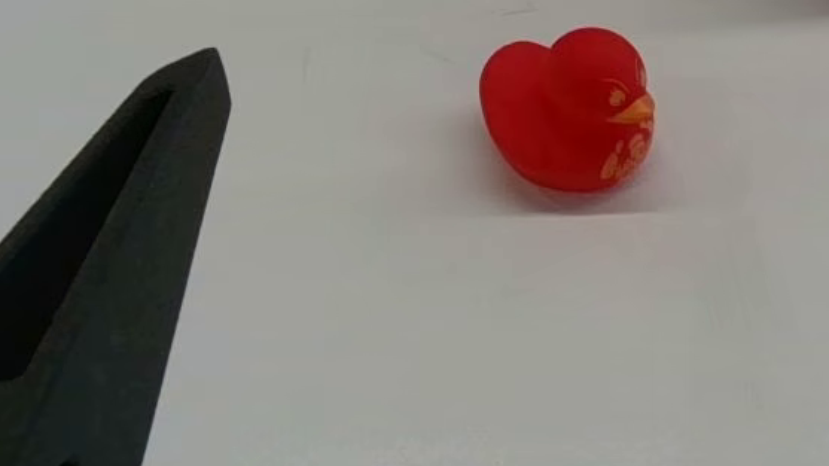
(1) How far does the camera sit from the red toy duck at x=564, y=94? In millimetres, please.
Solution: About 243 mm
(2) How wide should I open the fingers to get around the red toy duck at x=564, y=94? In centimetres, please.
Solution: About 4 cm
